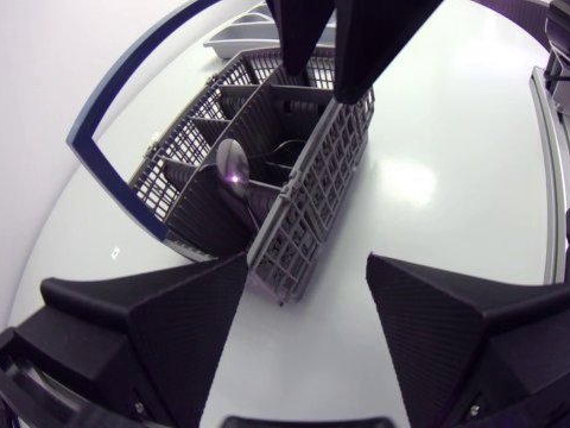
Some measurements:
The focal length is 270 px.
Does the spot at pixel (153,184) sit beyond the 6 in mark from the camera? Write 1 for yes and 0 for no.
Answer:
1
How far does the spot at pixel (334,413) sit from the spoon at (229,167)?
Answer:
About 8.4 in.
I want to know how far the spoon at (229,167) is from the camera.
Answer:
About 6.8 in.
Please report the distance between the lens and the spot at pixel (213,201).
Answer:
About 8.6 in.
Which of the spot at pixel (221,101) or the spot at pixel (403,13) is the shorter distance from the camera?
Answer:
The spot at pixel (403,13).
